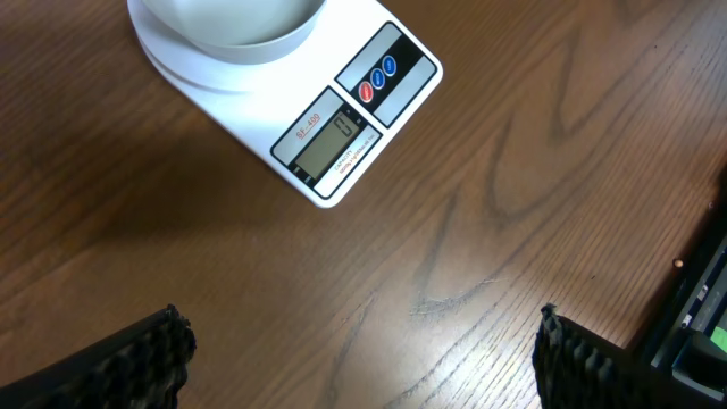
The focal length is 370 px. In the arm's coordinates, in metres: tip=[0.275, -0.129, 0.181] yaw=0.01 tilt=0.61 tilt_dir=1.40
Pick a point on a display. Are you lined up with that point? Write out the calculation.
Display: pixel (324, 149)
Spot straight below the gripper: (332, 283)
Error right in the image ≈ -0.010 m
Error up in the image ≈ 0.099 m
Image right, in the arm's axes = (cos(yaw), sin(yaw)) = (cos(0.01), sin(0.01)) = (1.000, 0.010)
Image up, in the arm's axes = (-sin(yaw), cos(yaw)) = (-0.010, 1.000)
Move = error right × image right + error up × image up = -0.010 × (1.000, 0.010) + 0.099 × (-0.010, 1.000) = (-0.011, 0.099) m
Target = tip + move = (0.275, -0.129) + (-0.011, 0.099) = (0.264, -0.030) m
Length of the move = √((-0.011)² + 0.099²) = 0.100 m
Lined up (within 0.02 m)? 0.100 ≥ 0.02, so no
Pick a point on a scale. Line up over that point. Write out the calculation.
Scale: pixel (316, 107)
Spot straight below the gripper: (332, 283)
Error right in the image ≈ -0.017 m
Error up in the image ≈ 0.129 m
Image right, in the arm's axes = (cos(yaw), sin(yaw)) = (cos(0.01), sin(0.01)) = (1.000, 0.010)
Image up, in the arm's axes = (-sin(yaw), cos(yaw)) = (-0.010, 1.000)
Move = error right × image right + error up × image up = -0.017 × (1.000, 0.010) + 0.129 × (-0.010, 1.000) = (-0.018, 0.129) m
Target = tip + move = (0.275, -0.129) + (-0.018, 0.129) = (0.257, 0.000) m
Length of the move = √((-0.018)² + 0.129²) = 0.130 m
Already lined up (within 0.02 m)? 0.130 ≥ 0.02, so no
